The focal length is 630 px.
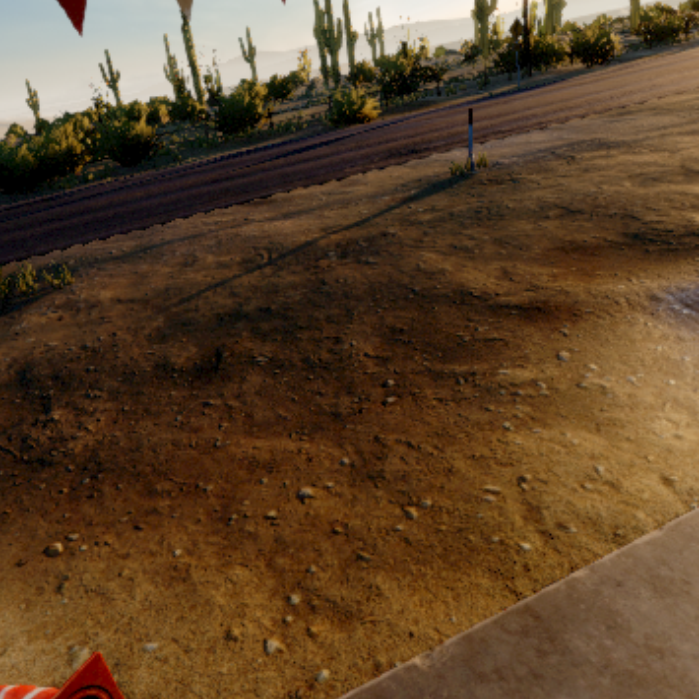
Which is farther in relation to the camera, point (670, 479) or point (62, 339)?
point (62, 339)

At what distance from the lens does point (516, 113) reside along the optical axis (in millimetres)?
17761

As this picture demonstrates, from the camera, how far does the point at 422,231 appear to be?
28.6ft

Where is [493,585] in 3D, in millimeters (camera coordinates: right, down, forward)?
(709, 1193, 3382)

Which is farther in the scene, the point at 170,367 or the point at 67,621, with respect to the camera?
the point at 170,367

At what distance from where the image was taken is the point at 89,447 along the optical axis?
4744mm

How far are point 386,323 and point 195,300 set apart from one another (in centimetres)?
247

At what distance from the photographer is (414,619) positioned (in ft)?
10.5

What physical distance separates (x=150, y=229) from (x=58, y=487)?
7546 mm

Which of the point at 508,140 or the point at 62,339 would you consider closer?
the point at 62,339

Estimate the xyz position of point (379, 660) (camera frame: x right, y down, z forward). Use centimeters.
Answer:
(12, 142, 300)

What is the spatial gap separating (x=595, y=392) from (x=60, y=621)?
3.89 m

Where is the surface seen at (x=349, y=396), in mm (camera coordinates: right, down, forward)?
(-25, 370, 5160)

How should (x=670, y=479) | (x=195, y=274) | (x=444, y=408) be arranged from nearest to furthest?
(x=670, y=479)
(x=444, y=408)
(x=195, y=274)

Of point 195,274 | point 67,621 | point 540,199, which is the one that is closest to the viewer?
point 67,621

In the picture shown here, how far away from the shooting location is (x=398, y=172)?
41.5ft

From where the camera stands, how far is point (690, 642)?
2772 mm

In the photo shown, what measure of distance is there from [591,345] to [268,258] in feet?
14.7

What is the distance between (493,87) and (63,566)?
28081mm

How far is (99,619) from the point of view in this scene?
326cm

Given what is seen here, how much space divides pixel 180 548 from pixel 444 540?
60.2 inches

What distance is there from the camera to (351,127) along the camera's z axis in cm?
2214

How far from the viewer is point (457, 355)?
5591 millimetres
